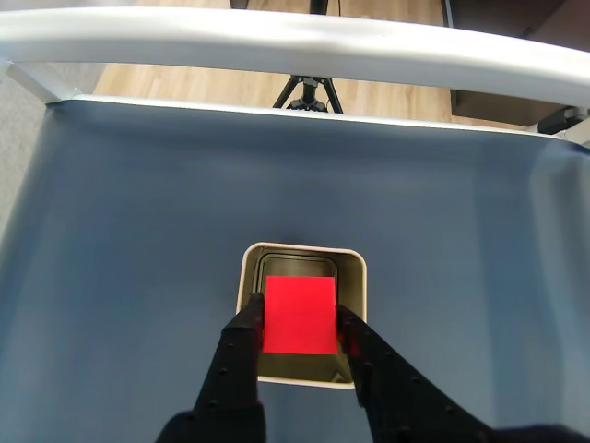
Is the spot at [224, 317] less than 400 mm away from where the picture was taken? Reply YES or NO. YES
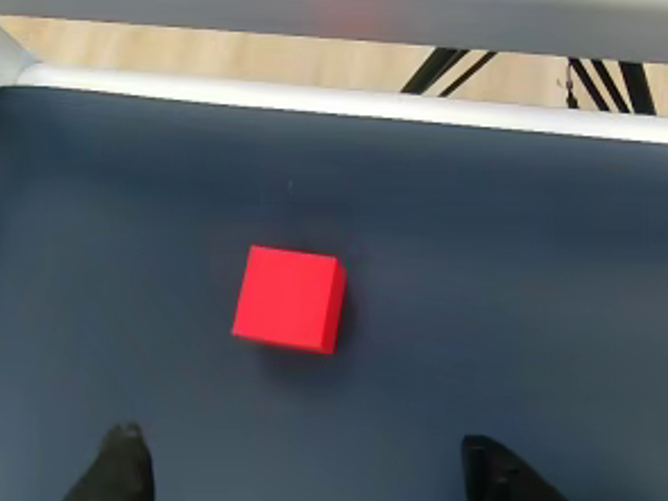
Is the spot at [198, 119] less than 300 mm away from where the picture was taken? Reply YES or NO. YES
